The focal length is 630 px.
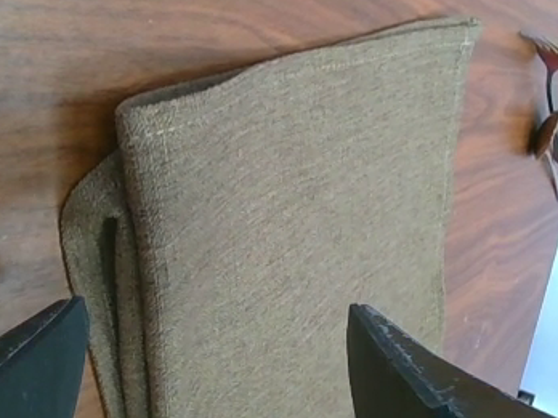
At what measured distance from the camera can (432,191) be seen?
14.41 inches

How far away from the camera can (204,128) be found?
0.615 ft

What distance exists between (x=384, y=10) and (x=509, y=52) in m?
0.176

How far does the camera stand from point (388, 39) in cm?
27.3

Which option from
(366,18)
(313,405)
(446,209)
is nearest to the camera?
(366,18)

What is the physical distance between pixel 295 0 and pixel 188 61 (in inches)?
2.18

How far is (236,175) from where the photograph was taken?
0.211m

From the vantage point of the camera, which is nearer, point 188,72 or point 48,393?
point 48,393

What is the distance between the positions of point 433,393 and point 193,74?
12.8 centimetres

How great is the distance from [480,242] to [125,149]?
37.0 centimetres

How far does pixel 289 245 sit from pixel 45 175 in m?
0.121

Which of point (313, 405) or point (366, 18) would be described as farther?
point (313, 405)

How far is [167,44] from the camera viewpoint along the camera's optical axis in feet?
0.583

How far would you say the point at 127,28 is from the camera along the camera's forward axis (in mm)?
165

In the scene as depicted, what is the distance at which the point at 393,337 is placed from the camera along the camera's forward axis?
0.120 meters

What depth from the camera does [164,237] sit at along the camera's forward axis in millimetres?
180

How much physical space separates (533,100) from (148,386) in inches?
15.66

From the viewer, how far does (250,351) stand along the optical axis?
9.83 inches

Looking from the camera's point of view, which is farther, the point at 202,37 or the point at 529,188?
the point at 529,188

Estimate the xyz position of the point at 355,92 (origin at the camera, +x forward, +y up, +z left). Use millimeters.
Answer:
(264, 49, -32)

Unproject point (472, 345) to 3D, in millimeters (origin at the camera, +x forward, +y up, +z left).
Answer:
(532, -115, -162)

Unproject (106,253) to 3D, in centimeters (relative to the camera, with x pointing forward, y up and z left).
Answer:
(17.5, -1.3, 4.9)

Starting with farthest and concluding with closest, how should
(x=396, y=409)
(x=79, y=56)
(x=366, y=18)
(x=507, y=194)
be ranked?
1. (x=507, y=194)
2. (x=366, y=18)
3. (x=79, y=56)
4. (x=396, y=409)
